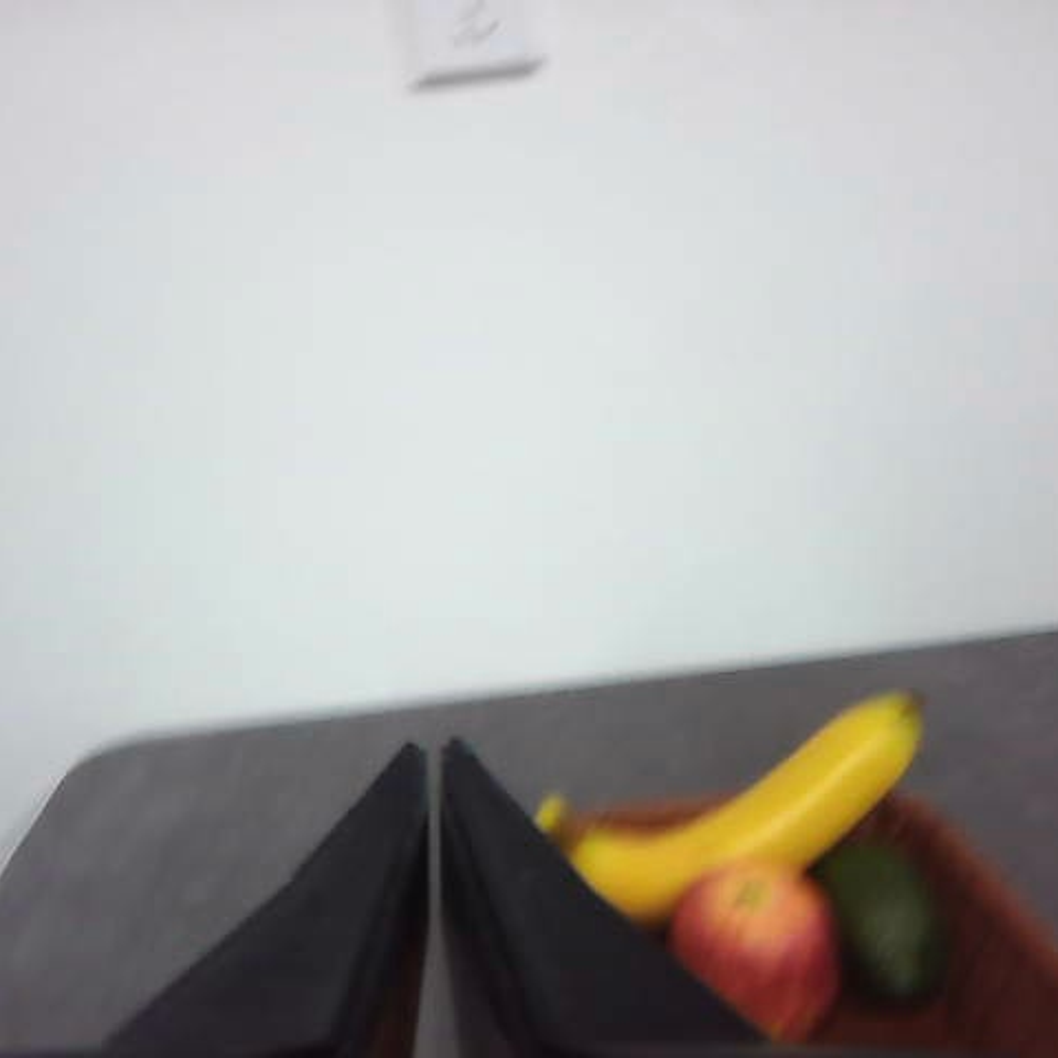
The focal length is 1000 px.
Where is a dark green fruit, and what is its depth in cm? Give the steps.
Pixel: (887, 915)
Endpoints: (856, 842), (916, 998)
Apparent size = sqrt((916 - 856)^2 + (998 - 842)^2) = 167 px
Actual size ≈ 7.0 cm
Distance from the camera = focal length * actual size / apparent size = 1000 * 7.0 / 167 = 41.9 cm
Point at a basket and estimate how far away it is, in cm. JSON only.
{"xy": [1015, 1001], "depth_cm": 39.6}
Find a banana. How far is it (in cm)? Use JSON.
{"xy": [799, 810], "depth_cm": 47.1}
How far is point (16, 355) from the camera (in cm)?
72.0
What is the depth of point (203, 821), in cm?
67.5
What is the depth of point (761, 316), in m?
0.733
